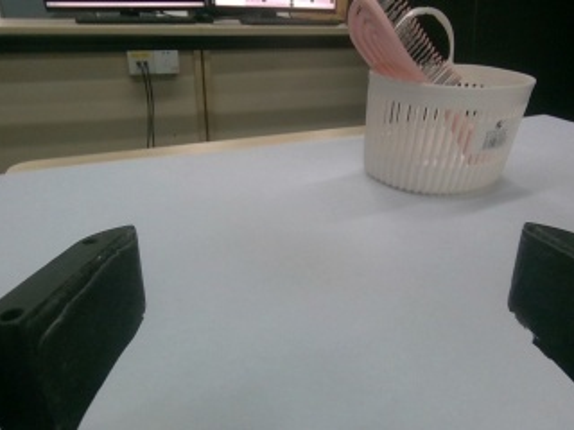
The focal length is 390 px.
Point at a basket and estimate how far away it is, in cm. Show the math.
Pixel: (443, 126)
Opposite edges: (366, 129), (515, 129)
Span in pixels = 515 - 366 = 149 px
True span ~ 13.2 cm
Depth = focal length * true span / span in pixels = 390 * 13.2 / 149 = 34.6 cm
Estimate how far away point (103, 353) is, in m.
0.073
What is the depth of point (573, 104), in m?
1.277
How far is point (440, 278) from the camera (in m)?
0.258
